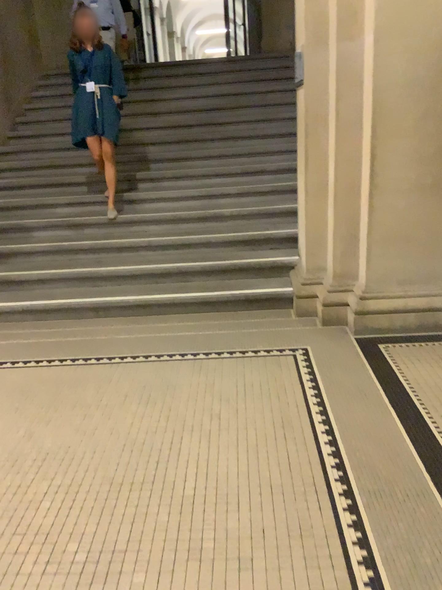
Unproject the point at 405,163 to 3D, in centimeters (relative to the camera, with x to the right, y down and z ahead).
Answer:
(112, -76, 299)

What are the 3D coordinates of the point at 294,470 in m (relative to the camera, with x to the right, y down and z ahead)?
(0.31, 0.76, 2.07)

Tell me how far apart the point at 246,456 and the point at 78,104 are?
3.43 meters

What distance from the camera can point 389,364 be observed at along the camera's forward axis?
2867mm

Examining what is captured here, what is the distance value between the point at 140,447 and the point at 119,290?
192cm

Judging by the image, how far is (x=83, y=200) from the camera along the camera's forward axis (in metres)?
4.86

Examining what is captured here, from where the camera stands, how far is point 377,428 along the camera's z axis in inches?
90.6

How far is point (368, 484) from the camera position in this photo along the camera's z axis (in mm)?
1968

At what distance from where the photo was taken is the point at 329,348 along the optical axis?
122 inches

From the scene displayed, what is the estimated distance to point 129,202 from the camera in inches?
190

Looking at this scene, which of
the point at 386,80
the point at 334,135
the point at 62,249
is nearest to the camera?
the point at 386,80

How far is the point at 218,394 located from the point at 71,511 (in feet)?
3.30

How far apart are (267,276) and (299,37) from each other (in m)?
1.72

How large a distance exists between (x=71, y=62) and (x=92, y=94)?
1.08 feet

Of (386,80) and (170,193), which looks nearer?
(386,80)

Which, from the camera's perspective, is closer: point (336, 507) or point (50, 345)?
point (336, 507)

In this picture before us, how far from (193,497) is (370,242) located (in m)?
1.97

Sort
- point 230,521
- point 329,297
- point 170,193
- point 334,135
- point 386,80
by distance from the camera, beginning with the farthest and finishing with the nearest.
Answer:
point 170,193, point 329,297, point 334,135, point 386,80, point 230,521

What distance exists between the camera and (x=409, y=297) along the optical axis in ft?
10.5

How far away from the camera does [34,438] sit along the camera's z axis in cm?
241

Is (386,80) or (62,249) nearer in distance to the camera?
(386,80)

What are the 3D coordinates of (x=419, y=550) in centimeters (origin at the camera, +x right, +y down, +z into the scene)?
(67, 88, 165)

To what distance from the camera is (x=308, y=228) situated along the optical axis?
11.8 ft
